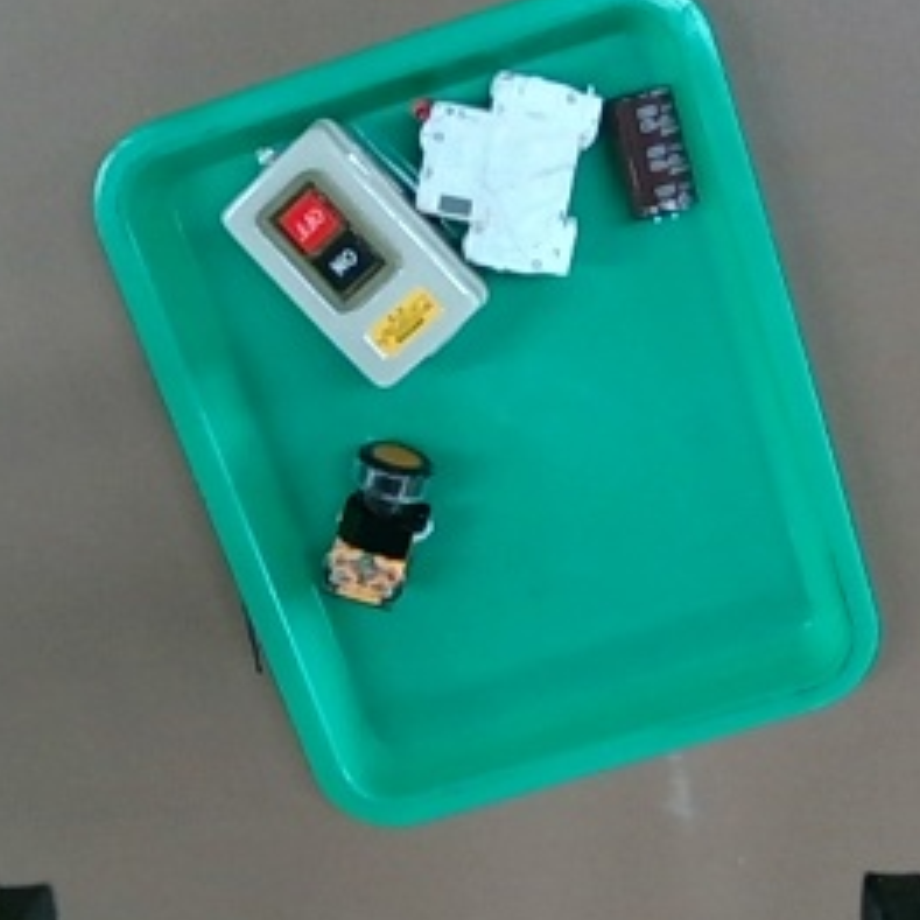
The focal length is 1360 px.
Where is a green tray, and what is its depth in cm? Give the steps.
Position in the image: (638, 578)
Edge pixels: (379, 46), (604, 768)
Size in the image = √((604 - 379)² + (768 - 46)²) = 756 px
Real size ≈ 33.7 cm
Distance = focal length · real size / size in the image = 1360 · 33.7 / 756 = 60.6 cm
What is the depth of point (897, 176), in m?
0.58
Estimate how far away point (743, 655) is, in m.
0.63
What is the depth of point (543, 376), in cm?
60.1
